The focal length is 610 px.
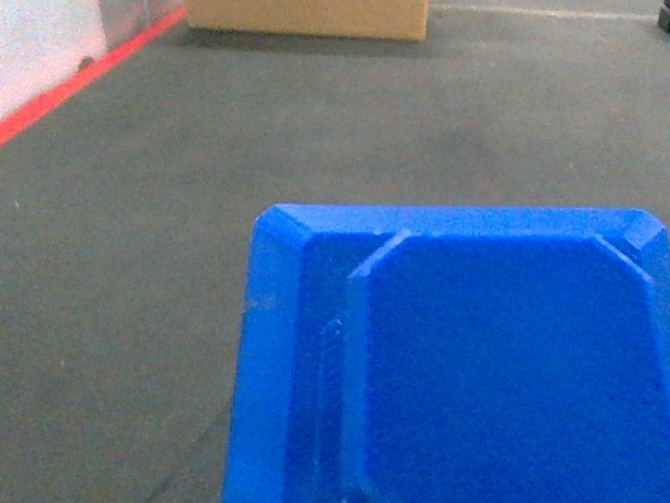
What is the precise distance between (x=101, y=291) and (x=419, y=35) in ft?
2.808

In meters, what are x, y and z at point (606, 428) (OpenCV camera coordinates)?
(0.028, 0.018, 0.060)

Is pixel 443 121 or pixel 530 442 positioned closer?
pixel 530 442

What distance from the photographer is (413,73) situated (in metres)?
0.969

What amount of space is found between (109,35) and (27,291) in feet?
2.411

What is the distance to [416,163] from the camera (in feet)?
2.229

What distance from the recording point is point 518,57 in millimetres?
1062

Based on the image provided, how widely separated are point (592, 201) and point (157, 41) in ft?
2.799

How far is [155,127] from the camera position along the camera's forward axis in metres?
0.776

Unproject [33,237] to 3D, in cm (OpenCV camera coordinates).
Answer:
(-26.3, -1.3, 55.6)

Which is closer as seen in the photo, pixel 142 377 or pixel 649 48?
pixel 142 377

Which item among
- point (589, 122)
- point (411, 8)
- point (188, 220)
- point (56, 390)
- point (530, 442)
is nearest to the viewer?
point (530, 442)

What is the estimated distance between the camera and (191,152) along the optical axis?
2.318 feet

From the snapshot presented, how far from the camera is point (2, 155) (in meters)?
0.702

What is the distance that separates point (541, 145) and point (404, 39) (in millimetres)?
514

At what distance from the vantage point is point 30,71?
2.826 feet

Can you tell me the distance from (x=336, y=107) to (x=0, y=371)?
549 millimetres

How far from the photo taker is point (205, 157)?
27.49 inches

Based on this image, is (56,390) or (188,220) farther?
(188,220)

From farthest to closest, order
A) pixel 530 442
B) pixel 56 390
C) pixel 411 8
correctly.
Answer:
1. pixel 411 8
2. pixel 56 390
3. pixel 530 442

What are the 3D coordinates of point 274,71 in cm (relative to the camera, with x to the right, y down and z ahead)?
(-9.5, -28.7, 97.0)

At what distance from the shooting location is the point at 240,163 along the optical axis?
681 mm

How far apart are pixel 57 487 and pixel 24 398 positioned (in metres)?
0.076
